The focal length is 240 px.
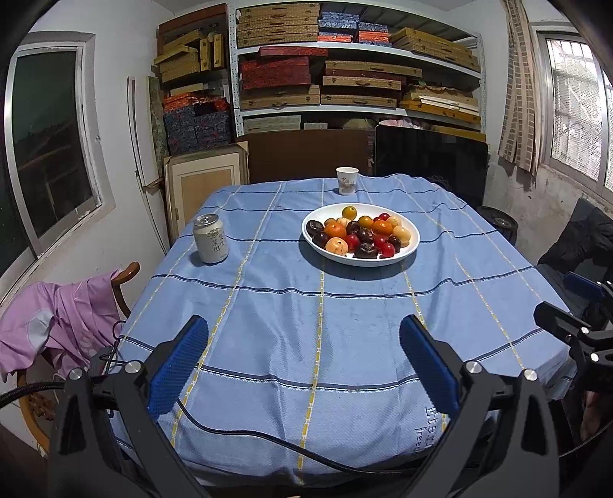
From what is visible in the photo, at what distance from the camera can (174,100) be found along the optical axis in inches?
51.79

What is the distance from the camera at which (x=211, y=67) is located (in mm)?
1216

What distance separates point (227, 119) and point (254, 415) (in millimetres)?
1736

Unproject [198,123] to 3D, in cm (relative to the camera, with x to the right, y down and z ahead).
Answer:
(-77.0, -95.6, 142.7)

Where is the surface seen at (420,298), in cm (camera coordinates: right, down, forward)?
(19.7, 7.8, 35.8)

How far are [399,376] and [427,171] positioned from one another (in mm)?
1599

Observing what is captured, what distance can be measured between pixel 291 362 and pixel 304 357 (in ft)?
0.060

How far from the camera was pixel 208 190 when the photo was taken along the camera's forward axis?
1.513m

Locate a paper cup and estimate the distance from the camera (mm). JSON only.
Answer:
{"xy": [347, 179], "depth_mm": 725}

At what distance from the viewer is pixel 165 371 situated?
6.7cm

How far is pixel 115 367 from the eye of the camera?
9.35 inches

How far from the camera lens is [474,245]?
474mm

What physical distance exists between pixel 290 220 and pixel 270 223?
0.052 m

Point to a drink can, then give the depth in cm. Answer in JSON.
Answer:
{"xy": [210, 238], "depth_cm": 43.7}

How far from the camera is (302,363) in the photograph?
274mm

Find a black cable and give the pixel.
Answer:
[271,438]

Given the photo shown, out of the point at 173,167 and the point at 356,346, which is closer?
the point at 356,346

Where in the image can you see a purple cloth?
[57,317]

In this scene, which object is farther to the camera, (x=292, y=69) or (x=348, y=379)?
(x=292, y=69)

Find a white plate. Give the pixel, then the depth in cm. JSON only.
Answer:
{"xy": [411, 244], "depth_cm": 45.7}

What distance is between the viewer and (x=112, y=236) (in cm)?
106.5

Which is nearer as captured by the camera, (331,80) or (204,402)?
(204,402)
